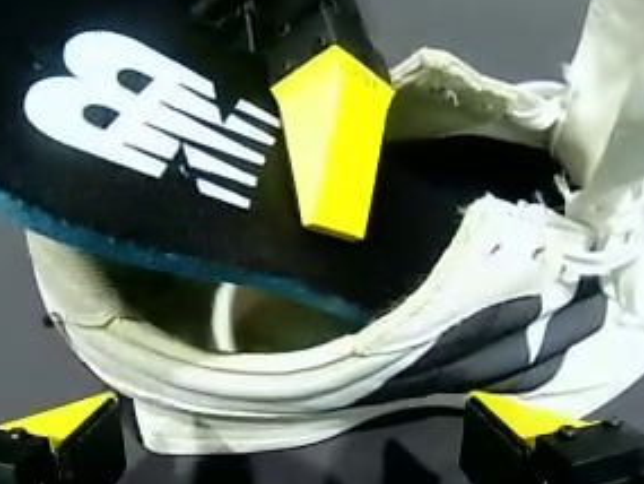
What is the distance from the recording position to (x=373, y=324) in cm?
11.0

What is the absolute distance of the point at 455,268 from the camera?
0.101 metres

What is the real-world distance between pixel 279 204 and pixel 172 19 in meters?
0.046

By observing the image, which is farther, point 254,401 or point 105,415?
point 254,401

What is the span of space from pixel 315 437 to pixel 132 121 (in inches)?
5.52

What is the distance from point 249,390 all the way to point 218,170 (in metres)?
0.058

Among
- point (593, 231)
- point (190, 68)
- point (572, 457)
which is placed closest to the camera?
point (572, 457)

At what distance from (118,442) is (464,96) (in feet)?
0.432

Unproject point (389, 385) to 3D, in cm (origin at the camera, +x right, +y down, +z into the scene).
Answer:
(1.9, 3.9, 12.7)

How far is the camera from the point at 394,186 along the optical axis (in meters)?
0.134

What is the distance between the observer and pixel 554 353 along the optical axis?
0.451 ft

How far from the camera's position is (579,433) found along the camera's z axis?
73mm

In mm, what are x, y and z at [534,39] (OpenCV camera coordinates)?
(159, -147, 306)

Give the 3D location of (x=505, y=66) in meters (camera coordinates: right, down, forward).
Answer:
(0.124, -0.116, 0.289)

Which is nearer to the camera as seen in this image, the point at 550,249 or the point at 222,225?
the point at 222,225

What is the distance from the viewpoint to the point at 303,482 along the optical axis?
170 millimetres

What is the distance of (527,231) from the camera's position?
103mm

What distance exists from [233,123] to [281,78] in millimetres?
20

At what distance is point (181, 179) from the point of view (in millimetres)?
80

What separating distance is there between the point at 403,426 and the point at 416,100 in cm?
12.5

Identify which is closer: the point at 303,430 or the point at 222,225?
the point at 222,225

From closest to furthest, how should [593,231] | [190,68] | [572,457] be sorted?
[572,457] → [190,68] → [593,231]

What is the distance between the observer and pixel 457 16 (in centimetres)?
31.7
